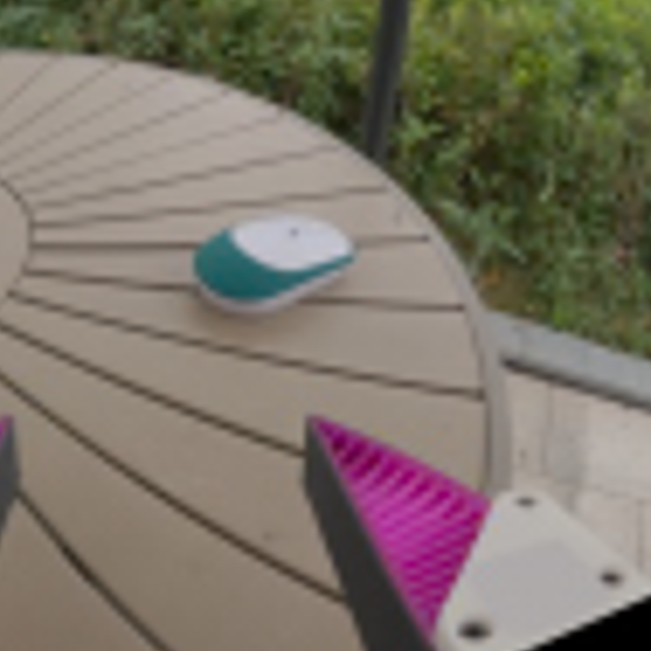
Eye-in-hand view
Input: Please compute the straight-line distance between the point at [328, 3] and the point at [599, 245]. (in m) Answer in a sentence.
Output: The distance of the point at [328, 3] from the point at [599, 245] is about 1.020 meters.
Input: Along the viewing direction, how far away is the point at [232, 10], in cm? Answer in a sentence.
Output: The point at [232, 10] lies at roughly 158.0 centimeters from the camera.
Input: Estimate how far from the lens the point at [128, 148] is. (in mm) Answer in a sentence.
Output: The distance from the camera to the point at [128, 148] is 445 millimeters.
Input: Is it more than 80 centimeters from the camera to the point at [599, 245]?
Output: Yes.
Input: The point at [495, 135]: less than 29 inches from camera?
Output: No.
